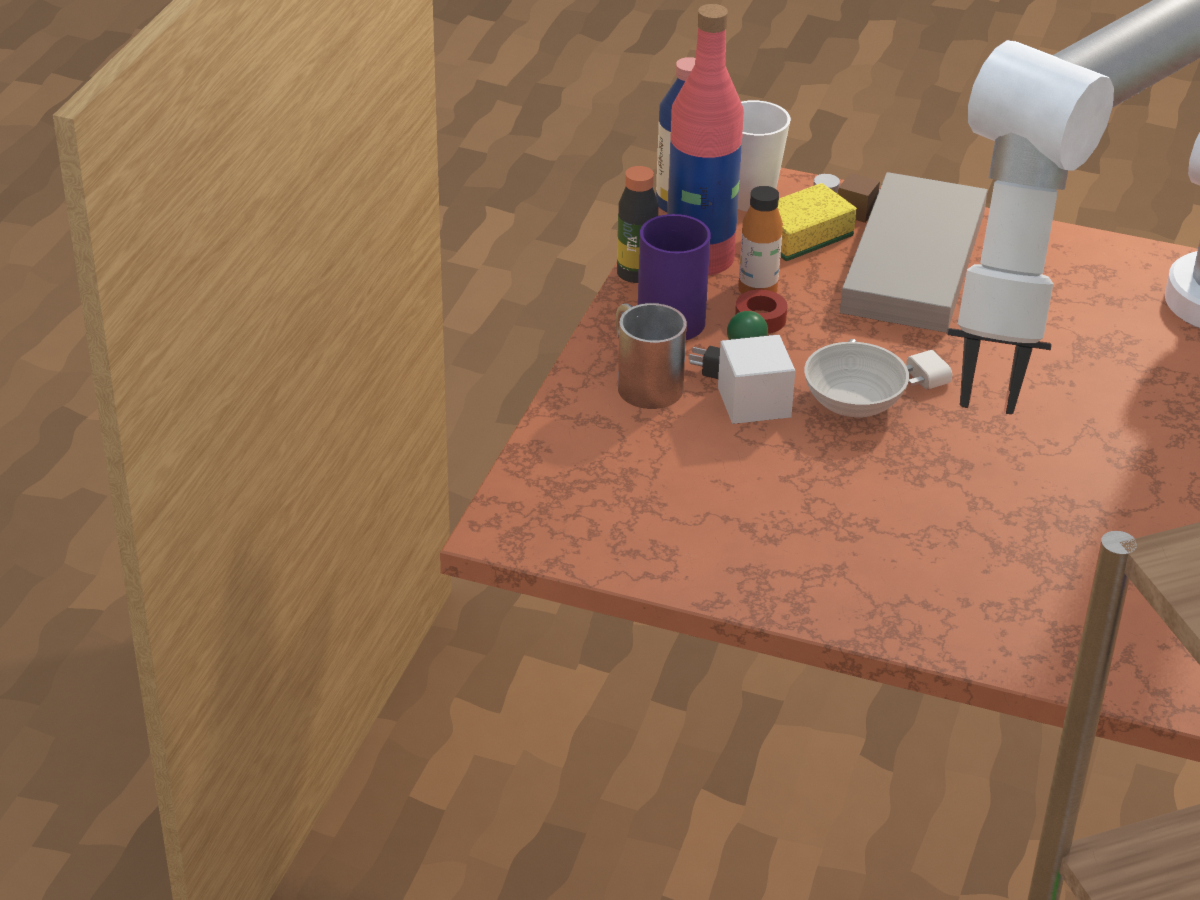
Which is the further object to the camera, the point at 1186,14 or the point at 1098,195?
the point at 1098,195

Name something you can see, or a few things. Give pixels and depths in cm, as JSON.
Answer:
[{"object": "cube", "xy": [756, 379], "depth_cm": 225.7}, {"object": "mug", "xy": [650, 354], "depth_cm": 226.3}]

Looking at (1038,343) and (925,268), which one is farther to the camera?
(925,268)

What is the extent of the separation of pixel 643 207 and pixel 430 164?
0.483 metres

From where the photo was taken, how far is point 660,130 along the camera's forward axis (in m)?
2.537

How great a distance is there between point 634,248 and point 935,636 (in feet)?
2.008

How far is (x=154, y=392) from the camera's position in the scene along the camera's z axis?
2.219m

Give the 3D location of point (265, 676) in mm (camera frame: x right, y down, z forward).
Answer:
(-390, 264, 2668)

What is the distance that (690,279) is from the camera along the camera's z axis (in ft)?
7.711

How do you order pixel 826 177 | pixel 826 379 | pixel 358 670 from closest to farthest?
pixel 826 379, pixel 826 177, pixel 358 670

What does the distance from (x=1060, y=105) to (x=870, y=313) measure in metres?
0.492

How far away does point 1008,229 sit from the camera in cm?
202.4

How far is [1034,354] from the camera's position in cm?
238.9

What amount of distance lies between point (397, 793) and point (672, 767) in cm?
36.5

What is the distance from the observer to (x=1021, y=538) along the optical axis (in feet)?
7.088

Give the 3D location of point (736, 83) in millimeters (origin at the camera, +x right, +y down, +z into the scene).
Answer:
(266, -713, 4447)

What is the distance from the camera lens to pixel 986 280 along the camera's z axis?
2028mm

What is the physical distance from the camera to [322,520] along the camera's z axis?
2.734 meters
